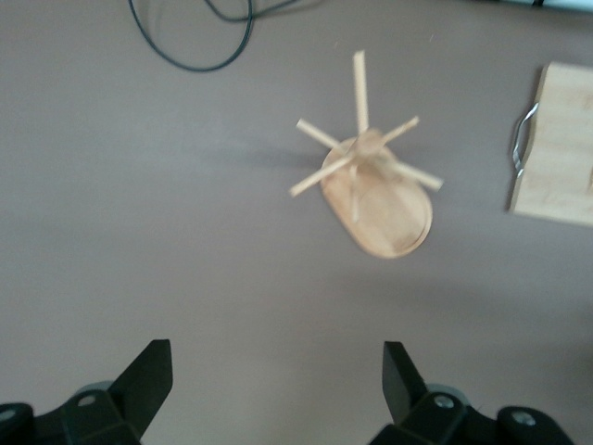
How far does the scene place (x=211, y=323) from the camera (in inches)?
25.75

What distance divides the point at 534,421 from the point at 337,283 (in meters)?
0.54

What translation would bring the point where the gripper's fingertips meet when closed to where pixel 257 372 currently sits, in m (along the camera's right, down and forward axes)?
(-0.068, 0.206, 0.495)

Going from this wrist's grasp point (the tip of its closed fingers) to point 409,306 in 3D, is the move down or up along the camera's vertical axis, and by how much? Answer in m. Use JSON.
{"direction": "down", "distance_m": 0.079}

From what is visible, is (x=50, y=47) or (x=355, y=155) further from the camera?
(x=50, y=47)

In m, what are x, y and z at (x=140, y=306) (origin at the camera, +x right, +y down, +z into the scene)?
(-0.293, 0.147, 0.658)

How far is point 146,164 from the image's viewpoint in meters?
0.63

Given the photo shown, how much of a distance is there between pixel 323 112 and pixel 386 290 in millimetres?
325

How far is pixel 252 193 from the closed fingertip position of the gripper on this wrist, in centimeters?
48.2

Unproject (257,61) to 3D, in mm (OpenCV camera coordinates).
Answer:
(-71, -277, 601)

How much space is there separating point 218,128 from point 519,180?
511 millimetres

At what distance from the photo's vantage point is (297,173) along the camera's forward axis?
61.8cm

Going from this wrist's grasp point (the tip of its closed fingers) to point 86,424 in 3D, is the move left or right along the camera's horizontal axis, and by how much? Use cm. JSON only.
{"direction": "left", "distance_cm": 4.5}

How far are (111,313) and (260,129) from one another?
43.6 cm

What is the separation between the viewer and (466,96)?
0.59 metres

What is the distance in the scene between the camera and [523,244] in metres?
0.61

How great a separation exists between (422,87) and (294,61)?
217mm

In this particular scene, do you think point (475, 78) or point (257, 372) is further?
point (257, 372)

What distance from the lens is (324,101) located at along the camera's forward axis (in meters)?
0.60

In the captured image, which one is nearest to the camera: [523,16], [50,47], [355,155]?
[355,155]

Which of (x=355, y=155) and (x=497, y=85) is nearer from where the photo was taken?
(x=355, y=155)

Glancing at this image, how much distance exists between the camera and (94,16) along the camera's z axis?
60.8 cm

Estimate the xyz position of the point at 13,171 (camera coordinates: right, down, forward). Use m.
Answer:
(-0.517, -0.100, 0.643)

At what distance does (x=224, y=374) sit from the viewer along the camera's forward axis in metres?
0.66

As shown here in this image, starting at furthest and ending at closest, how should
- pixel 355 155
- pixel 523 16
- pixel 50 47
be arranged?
pixel 50 47
pixel 523 16
pixel 355 155

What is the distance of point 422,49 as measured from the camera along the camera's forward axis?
23.04 inches

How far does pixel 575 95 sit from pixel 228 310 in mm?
676
